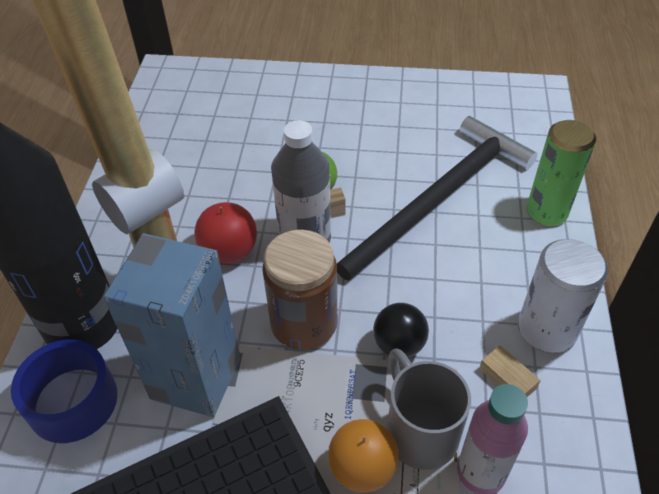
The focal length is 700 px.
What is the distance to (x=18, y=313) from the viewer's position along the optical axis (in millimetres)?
1579

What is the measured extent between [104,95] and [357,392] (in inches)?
15.16

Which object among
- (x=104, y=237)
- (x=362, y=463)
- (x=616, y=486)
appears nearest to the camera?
(x=362, y=463)

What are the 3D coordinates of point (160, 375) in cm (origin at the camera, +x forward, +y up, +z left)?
(67.9, -12.4, 16.4)

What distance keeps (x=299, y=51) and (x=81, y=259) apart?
1.644 meters

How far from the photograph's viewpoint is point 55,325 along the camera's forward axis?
72.5 cm

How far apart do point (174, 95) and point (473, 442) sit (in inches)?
27.69

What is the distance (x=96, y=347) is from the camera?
2.540 ft

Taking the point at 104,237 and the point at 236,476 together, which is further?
the point at 104,237

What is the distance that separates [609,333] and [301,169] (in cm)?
38.7

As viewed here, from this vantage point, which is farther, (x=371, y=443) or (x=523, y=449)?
(x=523, y=449)

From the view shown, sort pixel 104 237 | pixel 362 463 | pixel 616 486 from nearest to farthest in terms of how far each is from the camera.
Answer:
pixel 362 463 < pixel 616 486 < pixel 104 237

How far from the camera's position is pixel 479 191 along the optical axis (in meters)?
0.922

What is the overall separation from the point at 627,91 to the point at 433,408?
165.3 centimetres

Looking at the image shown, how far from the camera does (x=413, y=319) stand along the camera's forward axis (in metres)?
0.726

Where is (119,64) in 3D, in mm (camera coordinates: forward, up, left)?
(2170, 565, 650)

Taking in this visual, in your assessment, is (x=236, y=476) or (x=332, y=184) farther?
(x=332, y=184)

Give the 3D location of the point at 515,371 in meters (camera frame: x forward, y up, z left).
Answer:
(0.730, -0.130, -0.194)

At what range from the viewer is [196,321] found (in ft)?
2.006

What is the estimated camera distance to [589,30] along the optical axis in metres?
2.246

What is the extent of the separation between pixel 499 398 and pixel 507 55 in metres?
1.800

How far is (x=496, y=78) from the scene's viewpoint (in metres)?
1.074

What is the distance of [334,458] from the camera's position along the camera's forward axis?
642mm
